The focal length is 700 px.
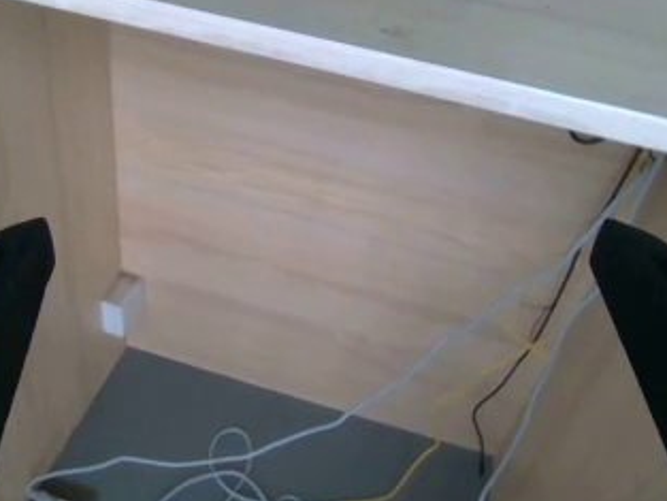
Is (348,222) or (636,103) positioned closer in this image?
(636,103)

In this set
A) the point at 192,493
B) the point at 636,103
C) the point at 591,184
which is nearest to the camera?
the point at 636,103

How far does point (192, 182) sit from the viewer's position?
3.257 ft

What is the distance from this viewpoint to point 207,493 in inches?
43.57

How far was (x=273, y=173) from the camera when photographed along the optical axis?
37.61 inches

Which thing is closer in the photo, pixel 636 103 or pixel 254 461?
pixel 636 103

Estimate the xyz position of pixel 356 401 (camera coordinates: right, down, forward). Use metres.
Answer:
(0.043, 0.266, 1.229)

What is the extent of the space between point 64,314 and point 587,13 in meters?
0.80

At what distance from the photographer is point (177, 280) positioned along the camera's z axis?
1.13m

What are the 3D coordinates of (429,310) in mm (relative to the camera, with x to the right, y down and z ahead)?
(143, 90, 1053)

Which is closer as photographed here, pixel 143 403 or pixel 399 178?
pixel 399 178

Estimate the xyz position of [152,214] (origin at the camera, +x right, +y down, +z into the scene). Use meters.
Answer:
(-0.271, -0.053, 1.051)

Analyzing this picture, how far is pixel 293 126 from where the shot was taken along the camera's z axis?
2.957 ft

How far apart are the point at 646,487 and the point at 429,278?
0.41 m

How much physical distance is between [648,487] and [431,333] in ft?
1.46

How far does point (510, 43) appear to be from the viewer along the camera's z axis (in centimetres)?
39.5

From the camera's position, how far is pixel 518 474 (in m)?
1.04

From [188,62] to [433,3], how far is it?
0.52m

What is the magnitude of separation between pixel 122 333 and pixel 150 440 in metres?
0.18

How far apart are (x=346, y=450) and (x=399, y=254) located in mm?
390

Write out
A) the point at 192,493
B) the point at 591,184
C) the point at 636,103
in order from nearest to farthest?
the point at 636,103, the point at 591,184, the point at 192,493

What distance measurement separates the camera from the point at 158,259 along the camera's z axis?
111.0cm

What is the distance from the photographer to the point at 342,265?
1.03 meters
